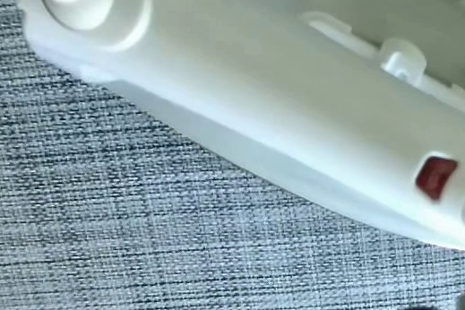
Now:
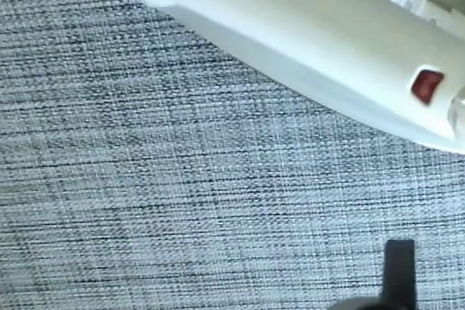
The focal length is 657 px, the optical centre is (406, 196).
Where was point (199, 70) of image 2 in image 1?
[152, 155]
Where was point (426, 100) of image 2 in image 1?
[434, 195]
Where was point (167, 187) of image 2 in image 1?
[111, 292]
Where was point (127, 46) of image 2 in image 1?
[67, 128]
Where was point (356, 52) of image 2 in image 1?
[344, 136]
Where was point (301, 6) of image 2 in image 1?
[275, 79]
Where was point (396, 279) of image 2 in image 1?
on the gripper
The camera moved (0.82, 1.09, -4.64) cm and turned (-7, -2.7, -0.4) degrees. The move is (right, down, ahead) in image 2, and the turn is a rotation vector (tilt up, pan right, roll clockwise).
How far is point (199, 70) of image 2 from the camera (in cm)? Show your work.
Match in image 1: (152, 155)
Lens distortion: small
Without the rotation = (152, 155) rotated by (7, 2.7, 0.4) degrees = (184, 73)
Parallax in x = 184 - 199 = -15 px
Pixels from centre = 184 - 406 = -222 px
Depth = (focal length × move right - pixels from centre × move ahead) / parallax = (657 × 0.82 - (-222) × (-4.64)) / (-15) = (538.74 - 1030.08) / (-15) = -491.34 / (-15) = 32.8 cm
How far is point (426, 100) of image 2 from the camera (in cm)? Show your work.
Match in image 1: (434, 195)
Lens distortion: small
Without the rotation = (434, 195) rotated by (7, 2.7, 0.4) degrees = (466, 114)
Parallax in x = 466 - 426 = 40 px
Pixels from centre = 466 - 406 = 60 px
Depth = (focal length × move right - pixels from centre × move ahead) / parallax = (657 × 0.82 - 60 × (-4.64)) / 40 = (538.74 - (-278.4)) / 40 = 817.14 / 40 = 20.4 cm
